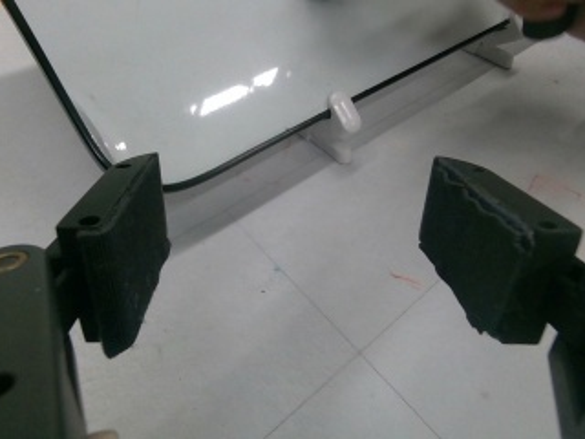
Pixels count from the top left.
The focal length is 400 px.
The camera sees the spot at pixel (17, 291) at a depth of 64 mm.
The estimated depth of the spot at pixel (256, 68) from the camera is 184 mm.
The depth of the spot at pixel (74, 238) is 74 mm.
Between the spot at pixel (57, 207) and the spot at pixel (461, 158), the more distant from the lens is the spot at pixel (461, 158).
The camera's distance to the spot at pixel (293, 278) comes out to 175 mm.
The depth of the spot at pixel (116, 310) is 79 mm.
